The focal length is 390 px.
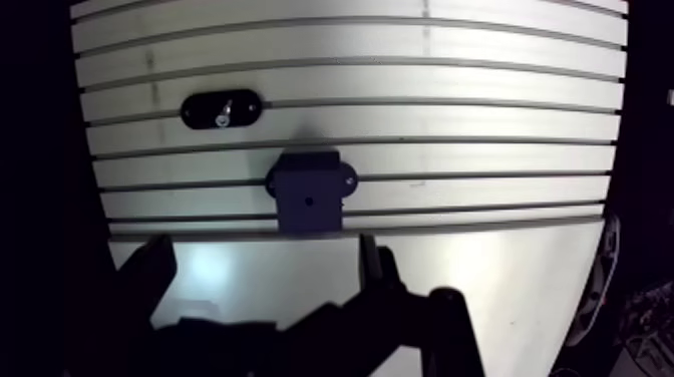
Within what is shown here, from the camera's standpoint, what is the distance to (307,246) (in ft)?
1.723

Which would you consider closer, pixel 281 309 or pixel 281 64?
pixel 281 64

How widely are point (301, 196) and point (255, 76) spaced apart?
0.156 m

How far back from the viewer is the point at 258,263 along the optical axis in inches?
21.05

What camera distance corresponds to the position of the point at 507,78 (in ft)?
1.457

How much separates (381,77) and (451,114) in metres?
0.102

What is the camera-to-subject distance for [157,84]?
1.439 ft

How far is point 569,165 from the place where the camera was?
1.618ft

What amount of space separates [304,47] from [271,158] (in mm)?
146

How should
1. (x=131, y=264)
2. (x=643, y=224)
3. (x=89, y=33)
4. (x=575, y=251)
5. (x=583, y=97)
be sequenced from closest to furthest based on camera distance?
(x=131, y=264), (x=89, y=33), (x=583, y=97), (x=575, y=251), (x=643, y=224)

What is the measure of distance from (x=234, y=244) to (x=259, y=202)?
0.235 feet

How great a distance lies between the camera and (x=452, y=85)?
17.68 inches

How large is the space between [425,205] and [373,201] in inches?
2.85

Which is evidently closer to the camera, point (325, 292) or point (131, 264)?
point (131, 264)

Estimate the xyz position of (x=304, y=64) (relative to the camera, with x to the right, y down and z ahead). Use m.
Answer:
(-0.034, -0.161, 0.442)

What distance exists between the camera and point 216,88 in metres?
0.446

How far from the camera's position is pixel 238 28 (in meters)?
0.422

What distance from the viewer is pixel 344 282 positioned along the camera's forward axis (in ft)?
1.809

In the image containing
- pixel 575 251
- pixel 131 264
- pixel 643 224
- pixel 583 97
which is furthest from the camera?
pixel 643 224

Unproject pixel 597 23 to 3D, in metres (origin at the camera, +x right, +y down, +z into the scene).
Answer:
(0.374, -0.249, 0.407)

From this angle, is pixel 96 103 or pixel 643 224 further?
pixel 643 224

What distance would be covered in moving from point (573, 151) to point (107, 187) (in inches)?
27.14

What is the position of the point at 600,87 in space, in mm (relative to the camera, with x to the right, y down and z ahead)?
(391, -163, 445)
